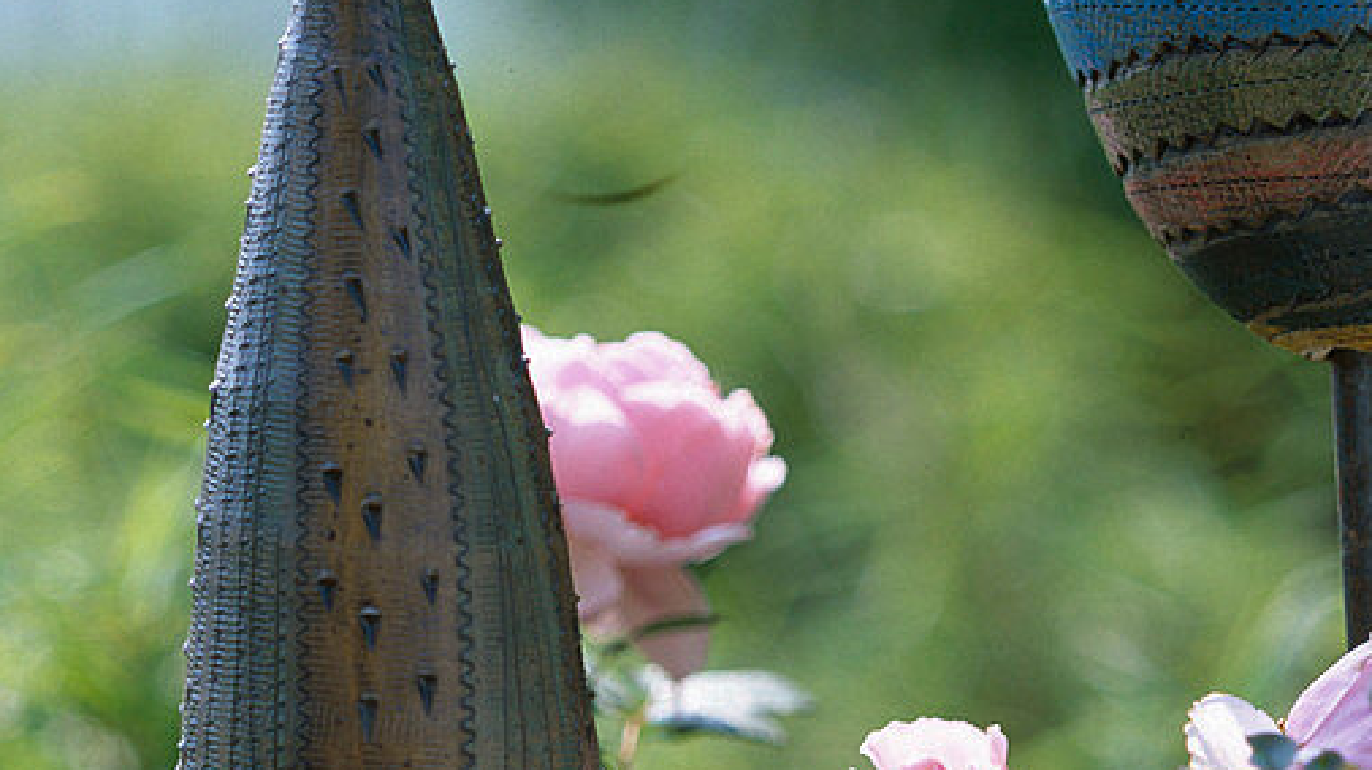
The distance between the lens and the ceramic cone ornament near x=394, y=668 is 0.778 metres.
